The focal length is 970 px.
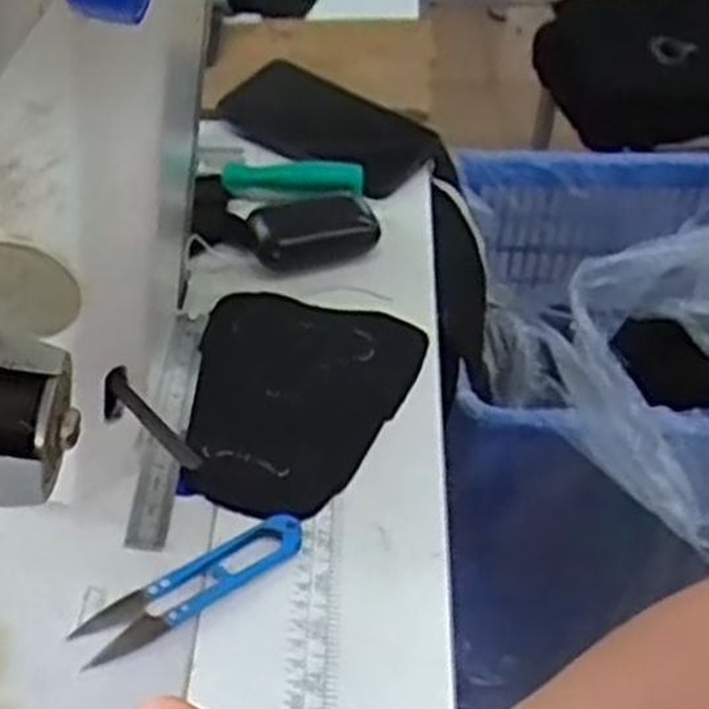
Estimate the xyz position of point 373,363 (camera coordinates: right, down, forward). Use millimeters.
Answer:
(11, 5, 556)

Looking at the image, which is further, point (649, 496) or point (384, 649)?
point (649, 496)

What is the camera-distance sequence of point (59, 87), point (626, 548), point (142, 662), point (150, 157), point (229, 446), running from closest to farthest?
point (59, 87) → point (150, 157) → point (142, 662) → point (229, 446) → point (626, 548)

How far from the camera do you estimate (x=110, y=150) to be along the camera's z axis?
0.341 meters

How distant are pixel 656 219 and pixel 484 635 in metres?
0.630

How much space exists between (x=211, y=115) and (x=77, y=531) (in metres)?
0.430

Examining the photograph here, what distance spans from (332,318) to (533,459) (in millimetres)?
295

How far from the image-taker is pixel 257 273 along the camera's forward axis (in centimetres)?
62.9

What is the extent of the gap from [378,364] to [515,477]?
318mm

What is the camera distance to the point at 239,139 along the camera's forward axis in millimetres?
762

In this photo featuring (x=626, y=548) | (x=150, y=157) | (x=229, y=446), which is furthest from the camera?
(x=626, y=548)

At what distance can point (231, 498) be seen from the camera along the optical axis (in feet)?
1.594

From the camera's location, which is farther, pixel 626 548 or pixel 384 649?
pixel 626 548

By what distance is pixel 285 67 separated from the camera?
31.14 inches

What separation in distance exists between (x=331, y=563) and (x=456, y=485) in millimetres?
391

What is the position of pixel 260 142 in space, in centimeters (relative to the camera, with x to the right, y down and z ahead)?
(-7.4, -16.6, 76.1)

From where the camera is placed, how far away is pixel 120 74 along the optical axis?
31.3 cm

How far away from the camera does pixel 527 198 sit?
123.3 cm

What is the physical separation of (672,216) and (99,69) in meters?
1.096

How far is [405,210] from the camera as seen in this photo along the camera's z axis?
2.230 ft

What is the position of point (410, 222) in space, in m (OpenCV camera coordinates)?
(0.038, -0.091, 0.673)

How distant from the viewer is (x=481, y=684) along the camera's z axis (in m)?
0.941
